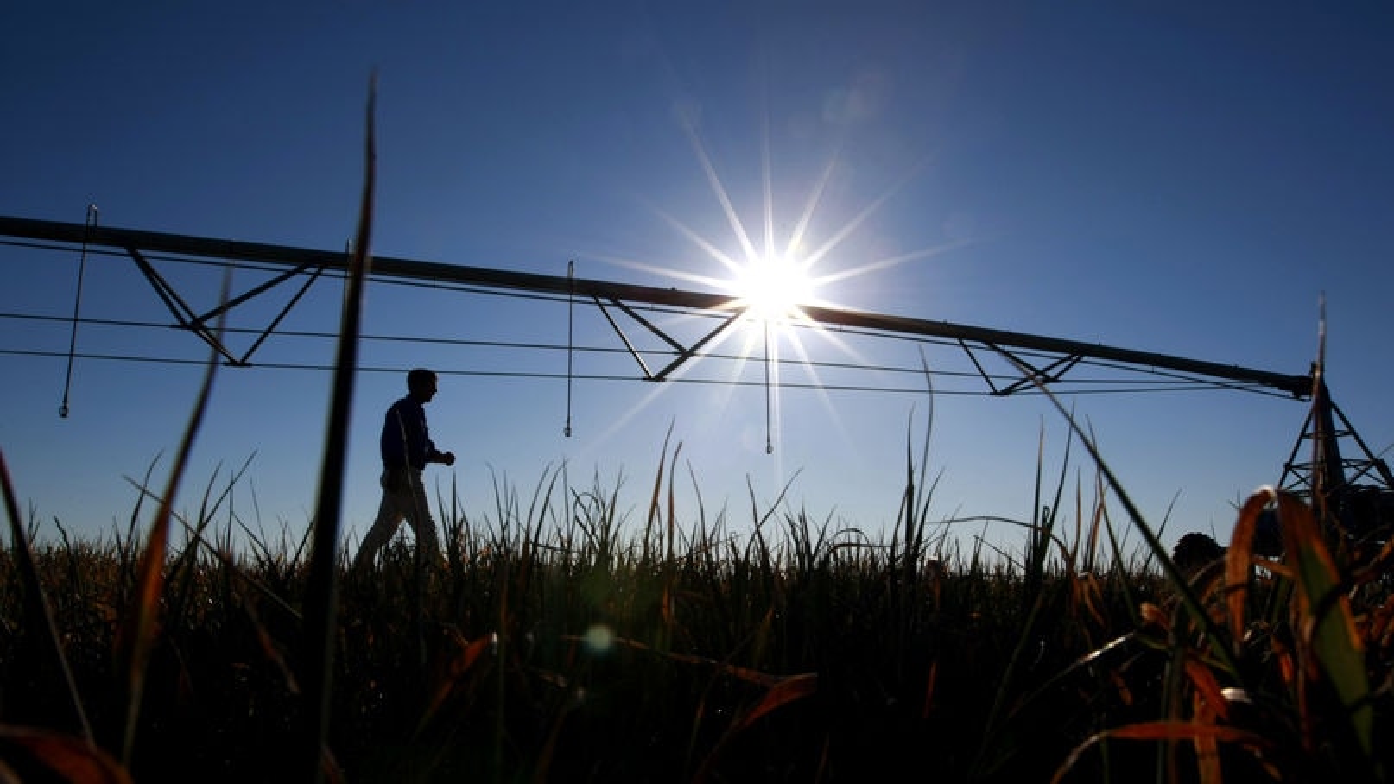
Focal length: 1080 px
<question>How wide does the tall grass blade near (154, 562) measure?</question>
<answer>17 mm.</answer>
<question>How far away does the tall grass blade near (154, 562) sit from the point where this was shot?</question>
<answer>871 mm.</answer>
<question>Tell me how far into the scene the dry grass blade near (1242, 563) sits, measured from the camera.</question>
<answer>1348 mm.</answer>
